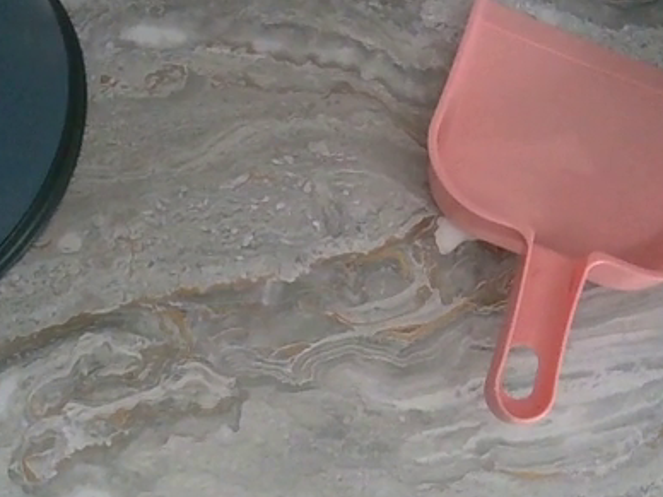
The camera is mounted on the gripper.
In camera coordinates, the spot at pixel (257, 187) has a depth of 32.1 cm.
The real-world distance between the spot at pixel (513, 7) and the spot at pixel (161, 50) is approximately 18.1 cm.
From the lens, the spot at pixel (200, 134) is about 32.8 cm away.
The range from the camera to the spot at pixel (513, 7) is 35.7 cm.
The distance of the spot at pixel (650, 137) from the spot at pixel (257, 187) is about 19.3 cm.
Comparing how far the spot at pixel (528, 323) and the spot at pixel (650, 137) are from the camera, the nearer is the spot at pixel (528, 323).
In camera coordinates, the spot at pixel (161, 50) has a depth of 34.0 cm.
